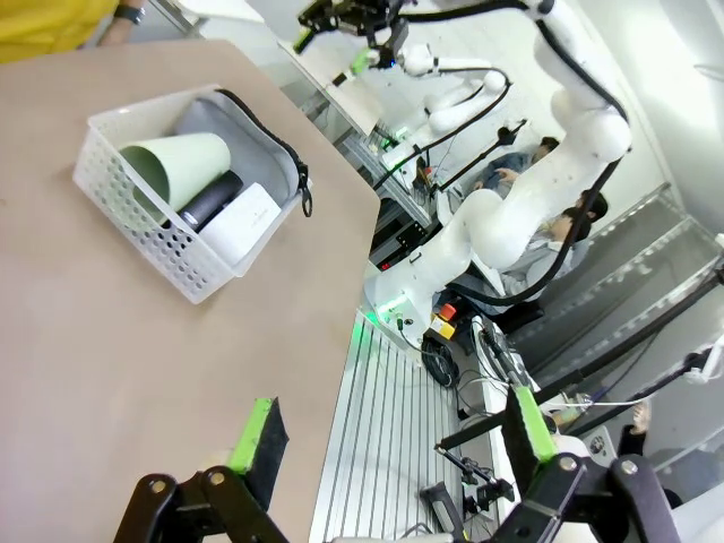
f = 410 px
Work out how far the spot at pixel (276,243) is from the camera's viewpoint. 57.9 centimetres
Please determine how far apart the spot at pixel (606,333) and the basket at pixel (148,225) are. 284.4 centimetres
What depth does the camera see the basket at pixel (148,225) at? 34.7 centimetres
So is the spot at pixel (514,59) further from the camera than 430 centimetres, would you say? no
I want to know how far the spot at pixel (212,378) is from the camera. 36.4 centimetres
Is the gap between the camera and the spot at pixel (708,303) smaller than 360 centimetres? yes
